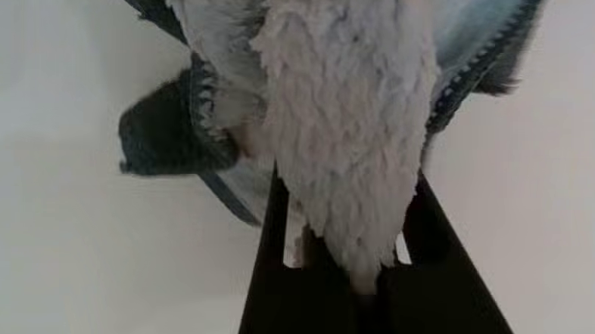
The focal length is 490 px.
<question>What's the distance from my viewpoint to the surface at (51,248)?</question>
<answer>0.142 m</answer>
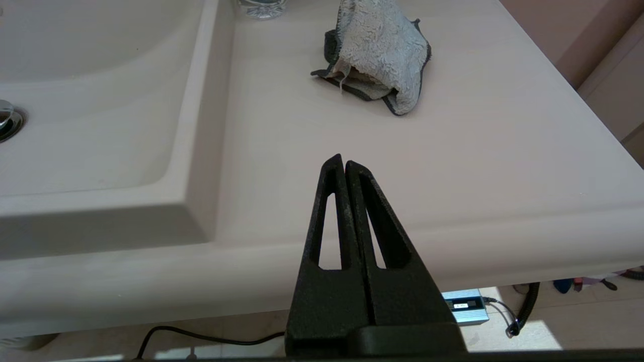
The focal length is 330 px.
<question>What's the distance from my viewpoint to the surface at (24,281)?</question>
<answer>0.219 m</answer>
